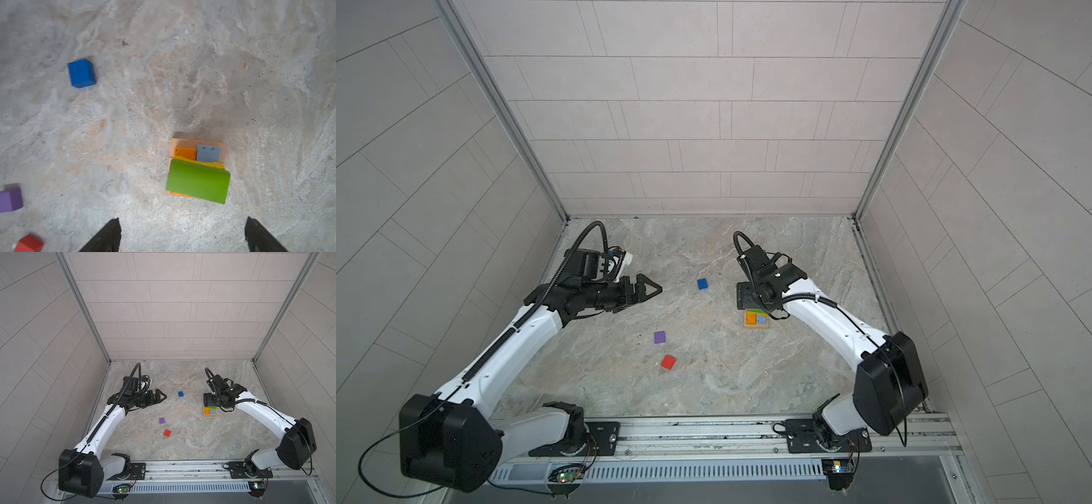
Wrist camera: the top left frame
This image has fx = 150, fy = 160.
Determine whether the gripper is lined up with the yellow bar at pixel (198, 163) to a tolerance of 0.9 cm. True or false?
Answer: false
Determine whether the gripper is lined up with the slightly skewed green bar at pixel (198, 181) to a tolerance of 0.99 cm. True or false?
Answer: false
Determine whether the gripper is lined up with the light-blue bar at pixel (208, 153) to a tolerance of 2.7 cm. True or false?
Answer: false
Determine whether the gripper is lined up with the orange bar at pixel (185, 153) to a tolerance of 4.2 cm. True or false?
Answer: true
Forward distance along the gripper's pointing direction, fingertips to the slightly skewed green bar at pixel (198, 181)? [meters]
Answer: roughly 0.056 m
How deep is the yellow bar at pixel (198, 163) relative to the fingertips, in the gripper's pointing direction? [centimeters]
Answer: roughly 7.0 cm
